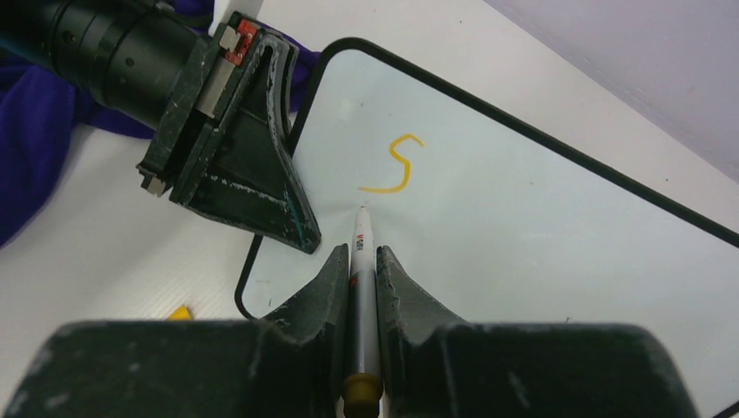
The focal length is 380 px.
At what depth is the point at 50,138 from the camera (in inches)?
11.73

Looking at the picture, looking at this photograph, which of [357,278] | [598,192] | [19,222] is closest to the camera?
[357,278]

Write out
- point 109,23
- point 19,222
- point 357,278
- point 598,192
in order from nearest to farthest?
point 357,278, point 109,23, point 598,192, point 19,222

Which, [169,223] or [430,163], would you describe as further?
[169,223]

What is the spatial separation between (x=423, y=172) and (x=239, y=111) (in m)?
0.10

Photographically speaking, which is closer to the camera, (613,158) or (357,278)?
(357,278)

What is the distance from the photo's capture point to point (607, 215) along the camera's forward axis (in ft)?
0.67

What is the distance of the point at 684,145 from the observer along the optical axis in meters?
0.52

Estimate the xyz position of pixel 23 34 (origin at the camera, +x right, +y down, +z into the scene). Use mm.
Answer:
(-156, -80, 170)

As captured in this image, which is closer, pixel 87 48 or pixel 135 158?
pixel 87 48

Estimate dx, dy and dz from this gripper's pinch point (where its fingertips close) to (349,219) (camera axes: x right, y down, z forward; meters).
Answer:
(-0.009, -0.012, 0.075)

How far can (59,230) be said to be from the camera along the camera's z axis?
291mm

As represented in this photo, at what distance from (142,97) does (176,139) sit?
0.085 feet

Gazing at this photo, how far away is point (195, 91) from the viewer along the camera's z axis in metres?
0.17

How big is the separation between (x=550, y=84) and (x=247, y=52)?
45.3cm

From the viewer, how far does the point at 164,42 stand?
177 mm

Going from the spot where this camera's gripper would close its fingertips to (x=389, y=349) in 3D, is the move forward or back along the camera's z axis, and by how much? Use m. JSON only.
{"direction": "back", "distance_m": 0.073}

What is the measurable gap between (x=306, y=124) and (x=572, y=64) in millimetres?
484

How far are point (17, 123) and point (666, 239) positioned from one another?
45.0cm

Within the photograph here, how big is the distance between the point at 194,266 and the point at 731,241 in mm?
351

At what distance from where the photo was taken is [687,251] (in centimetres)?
20.6

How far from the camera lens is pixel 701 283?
0.21m

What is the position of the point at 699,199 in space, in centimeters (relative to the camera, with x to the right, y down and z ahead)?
(42.8, -1.4, 48.1)

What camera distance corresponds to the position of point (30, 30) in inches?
6.65

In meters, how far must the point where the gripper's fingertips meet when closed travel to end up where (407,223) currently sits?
0.08

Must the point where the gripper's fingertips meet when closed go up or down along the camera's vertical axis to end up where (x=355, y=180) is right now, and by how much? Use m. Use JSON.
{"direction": "up", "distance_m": 0.034}

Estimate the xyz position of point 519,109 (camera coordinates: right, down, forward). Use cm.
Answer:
(19.1, -12.7, 47.0)
